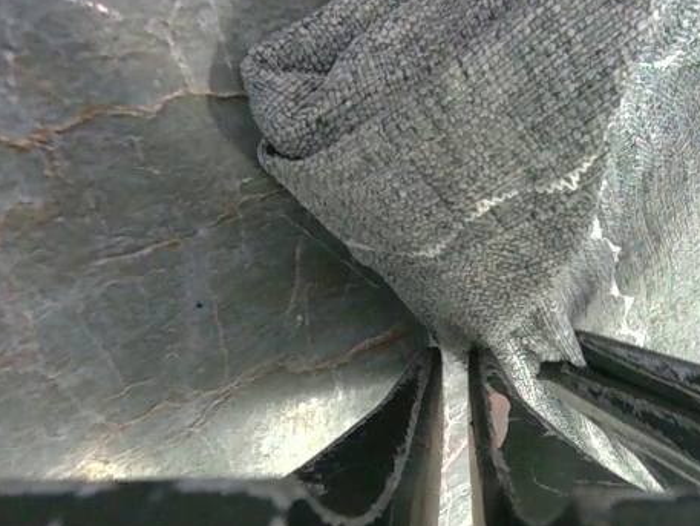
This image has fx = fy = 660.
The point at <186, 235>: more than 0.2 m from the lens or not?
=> No
